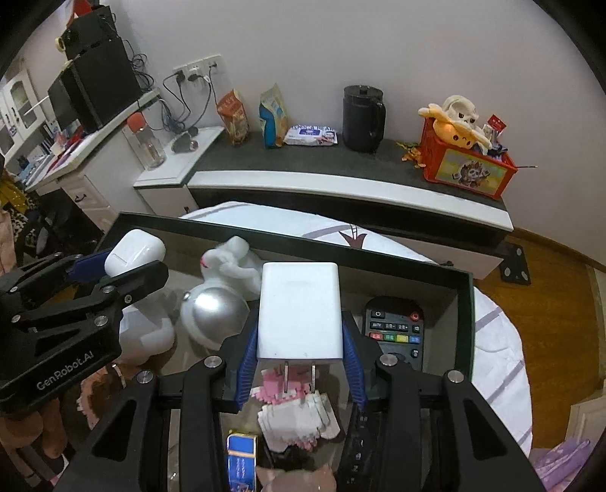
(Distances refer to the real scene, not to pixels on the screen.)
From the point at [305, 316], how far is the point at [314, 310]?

~5 millimeters.

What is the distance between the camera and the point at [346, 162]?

~730 millimeters.

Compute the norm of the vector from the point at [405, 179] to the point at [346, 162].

~206 millimeters.

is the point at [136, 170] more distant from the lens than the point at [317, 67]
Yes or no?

Yes.

